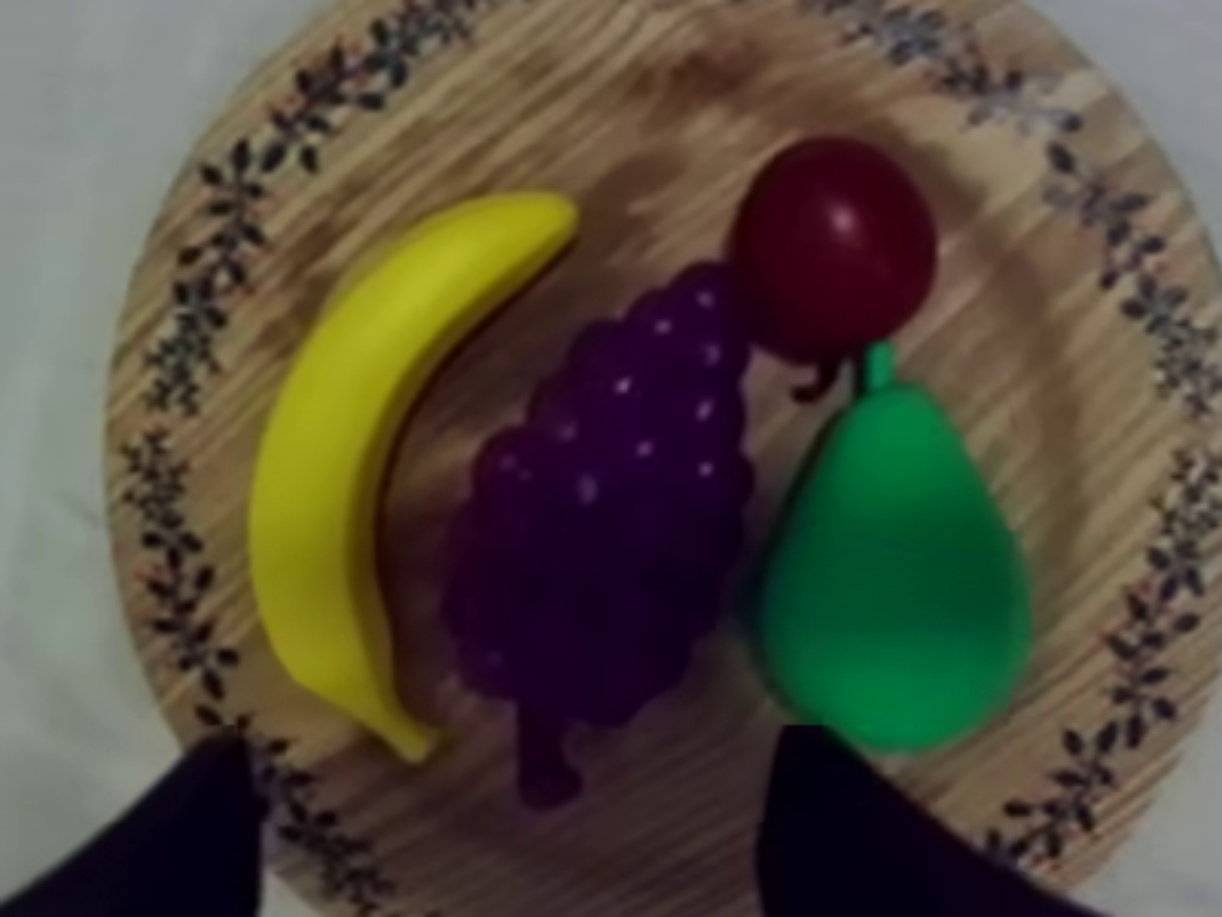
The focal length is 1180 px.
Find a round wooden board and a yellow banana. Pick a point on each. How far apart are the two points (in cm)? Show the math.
Round wooden board: at (604, 74), depth ≈ 29.9 cm
Yellow banana: at (464, 260), depth ≈ 28.9 cm
Offset across the image ≈ 6.6 cm
Depth offset = 29.9 - 28.9 = 1.0 cm
Total distance = √(offset across the image² + depth offset²) = √(6.6² + 1.0²) = 6.7 cm
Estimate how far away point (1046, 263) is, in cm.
27.5
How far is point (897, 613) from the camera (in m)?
0.246
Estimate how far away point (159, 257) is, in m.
0.332
